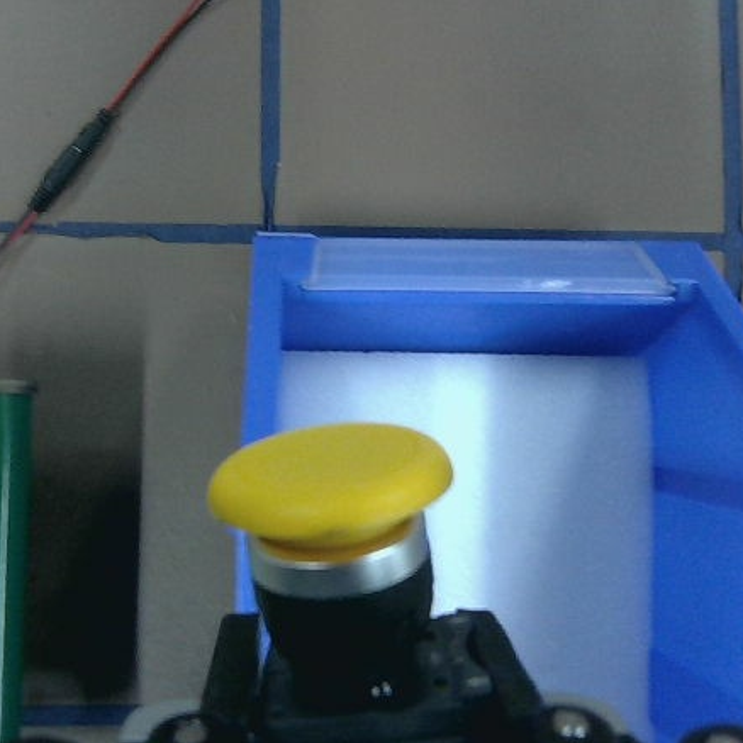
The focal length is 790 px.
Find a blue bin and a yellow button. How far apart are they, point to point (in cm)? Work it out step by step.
Blue bin: at (738, 519), depth: about 30.5 cm
Yellow button: at (331, 486), depth: about 13.0 cm
Offset in the image plane: about 16.9 cm
Depth offset = 30.5 - 13.0 = 17.5 cm
Distance = sqrt(offset in the image plane^2 + depth offset^2) = sqrt(16.9^2 + 17.5^2) = 24.3 cm
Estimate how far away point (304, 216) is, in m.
0.396
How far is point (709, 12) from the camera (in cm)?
40.6
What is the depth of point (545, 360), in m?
0.370
